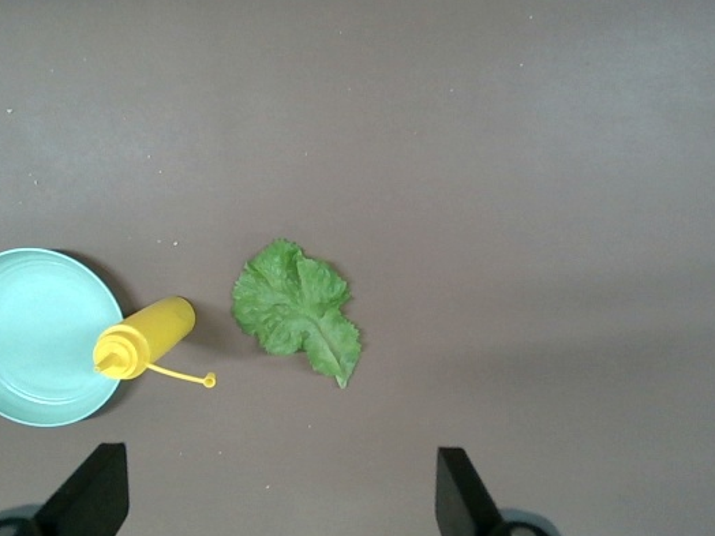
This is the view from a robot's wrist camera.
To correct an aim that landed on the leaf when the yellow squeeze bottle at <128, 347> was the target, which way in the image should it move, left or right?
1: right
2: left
2
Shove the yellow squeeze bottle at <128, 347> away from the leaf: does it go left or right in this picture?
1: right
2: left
2
